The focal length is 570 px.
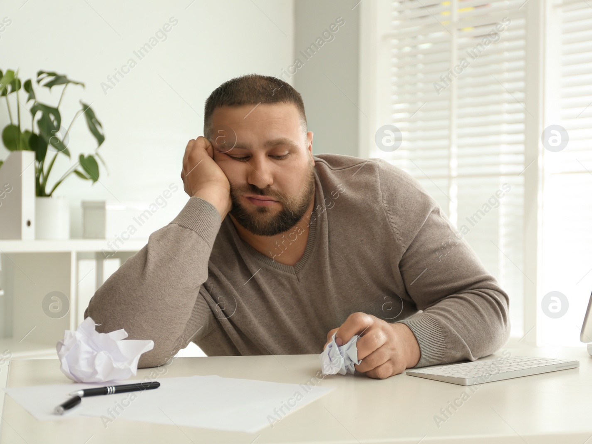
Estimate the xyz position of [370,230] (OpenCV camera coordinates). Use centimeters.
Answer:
(17, 2, 128)

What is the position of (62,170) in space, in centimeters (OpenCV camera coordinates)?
(-97, -21, 237)

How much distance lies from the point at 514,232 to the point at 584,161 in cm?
44

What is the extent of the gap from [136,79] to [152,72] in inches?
4.3

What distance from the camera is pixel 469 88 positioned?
2.84 m

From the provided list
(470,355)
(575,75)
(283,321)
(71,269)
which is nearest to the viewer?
(470,355)

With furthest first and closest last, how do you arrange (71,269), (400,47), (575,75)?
(400,47) → (575,75) → (71,269)

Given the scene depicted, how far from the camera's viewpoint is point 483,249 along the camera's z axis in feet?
9.13

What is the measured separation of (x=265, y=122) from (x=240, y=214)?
0.70 feet

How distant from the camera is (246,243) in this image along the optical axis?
1.34 metres

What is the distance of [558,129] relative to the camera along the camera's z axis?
255 cm

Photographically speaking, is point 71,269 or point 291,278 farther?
point 71,269

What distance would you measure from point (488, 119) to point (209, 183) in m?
1.98

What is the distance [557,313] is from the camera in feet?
8.35

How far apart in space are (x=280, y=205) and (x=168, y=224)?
27 cm

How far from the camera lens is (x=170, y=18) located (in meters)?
2.83

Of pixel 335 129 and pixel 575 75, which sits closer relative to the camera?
pixel 575 75

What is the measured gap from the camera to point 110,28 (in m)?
2.58

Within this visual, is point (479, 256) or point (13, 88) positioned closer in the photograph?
point (13, 88)

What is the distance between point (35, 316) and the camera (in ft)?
6.99

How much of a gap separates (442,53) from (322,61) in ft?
2.38

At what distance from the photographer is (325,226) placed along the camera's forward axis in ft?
4.28

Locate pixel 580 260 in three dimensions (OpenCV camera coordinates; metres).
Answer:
(1.26, 0.17, 2.48)
